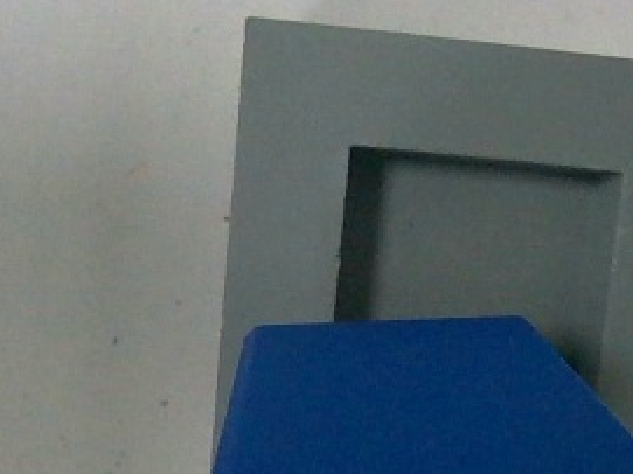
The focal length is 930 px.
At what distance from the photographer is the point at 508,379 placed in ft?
0.354

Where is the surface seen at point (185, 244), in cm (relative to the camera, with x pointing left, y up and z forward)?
(3.3, -0.2, 23.9)

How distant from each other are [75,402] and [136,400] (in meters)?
0.016

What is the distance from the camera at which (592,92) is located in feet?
0.542

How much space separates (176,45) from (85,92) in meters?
0.025

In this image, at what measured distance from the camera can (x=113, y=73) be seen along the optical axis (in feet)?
0.774

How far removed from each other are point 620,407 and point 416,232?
0.163ft

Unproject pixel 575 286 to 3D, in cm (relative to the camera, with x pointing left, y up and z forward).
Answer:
(-4.9, -1.0, 17.7)

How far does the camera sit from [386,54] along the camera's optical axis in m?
0.164

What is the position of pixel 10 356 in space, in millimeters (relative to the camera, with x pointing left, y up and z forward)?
(78, -31, 236)

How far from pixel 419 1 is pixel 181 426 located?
0.124 metres

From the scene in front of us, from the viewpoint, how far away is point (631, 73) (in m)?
0.166

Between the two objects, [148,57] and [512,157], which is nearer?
[512,157]

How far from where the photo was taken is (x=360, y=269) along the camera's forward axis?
6.89 inches

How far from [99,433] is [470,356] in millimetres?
149

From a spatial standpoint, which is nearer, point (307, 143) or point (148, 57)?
point (307, 143)

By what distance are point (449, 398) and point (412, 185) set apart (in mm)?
79

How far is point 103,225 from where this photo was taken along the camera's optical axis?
0.237 metres

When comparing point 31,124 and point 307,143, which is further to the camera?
point 31,124

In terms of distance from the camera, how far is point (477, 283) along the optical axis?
0.179 meters

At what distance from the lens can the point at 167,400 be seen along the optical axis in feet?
0.789
